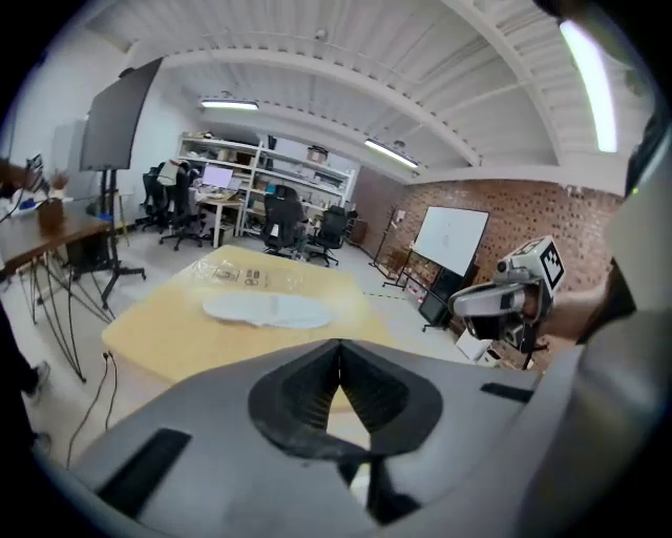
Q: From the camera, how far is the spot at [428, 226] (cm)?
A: 240.1 cm.
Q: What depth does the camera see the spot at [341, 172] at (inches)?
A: 114.0 in.
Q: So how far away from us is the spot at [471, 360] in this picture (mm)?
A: 1406 mm.
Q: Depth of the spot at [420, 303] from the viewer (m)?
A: 2.352 m.
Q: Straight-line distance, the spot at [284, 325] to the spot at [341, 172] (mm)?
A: 3245 mm.
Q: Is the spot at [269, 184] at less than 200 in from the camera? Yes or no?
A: Yes.
